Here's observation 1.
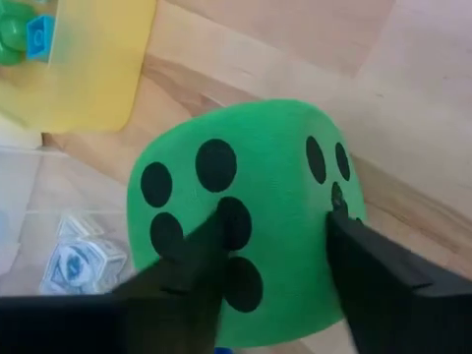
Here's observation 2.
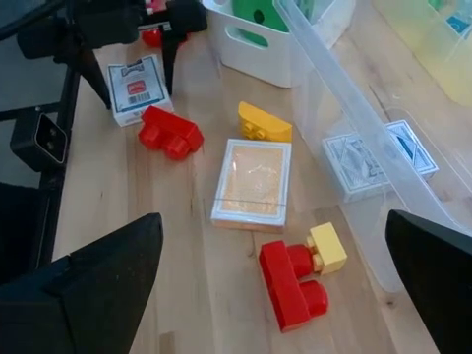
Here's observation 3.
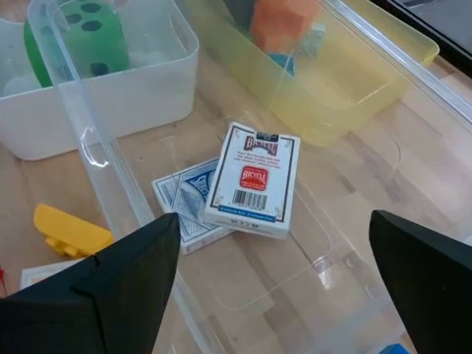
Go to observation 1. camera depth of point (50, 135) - 0.259 meters.
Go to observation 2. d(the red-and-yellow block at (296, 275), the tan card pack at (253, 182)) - 0.095 meters.
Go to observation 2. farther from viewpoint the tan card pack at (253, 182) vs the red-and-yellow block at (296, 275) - The tan card pack.
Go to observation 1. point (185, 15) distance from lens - 0.185 meters.
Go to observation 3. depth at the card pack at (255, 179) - 0.261 meters.
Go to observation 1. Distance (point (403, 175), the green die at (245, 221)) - 0.079 meters.
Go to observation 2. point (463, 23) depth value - 0.336 meters.
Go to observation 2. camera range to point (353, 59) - 0.410 meters.
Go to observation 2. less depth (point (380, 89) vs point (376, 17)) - Point (380, 89).
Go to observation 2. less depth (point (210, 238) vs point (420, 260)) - Point (420, 260).
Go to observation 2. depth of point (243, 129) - 0.347 meters.
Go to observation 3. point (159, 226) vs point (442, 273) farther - Point (159, 226).
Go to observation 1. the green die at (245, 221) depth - 0.090 meters.
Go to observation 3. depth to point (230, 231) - 0.269 meters.
